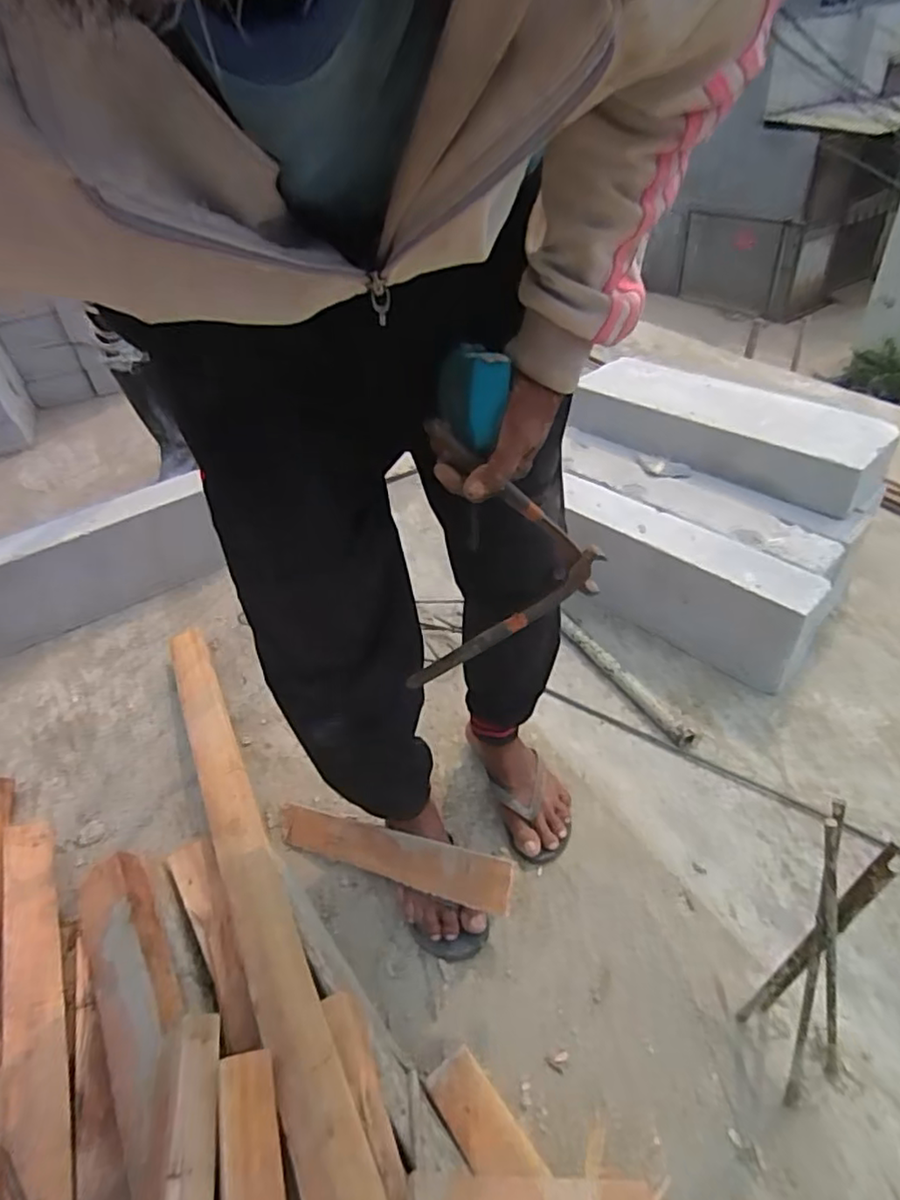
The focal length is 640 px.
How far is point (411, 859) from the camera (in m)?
0.837
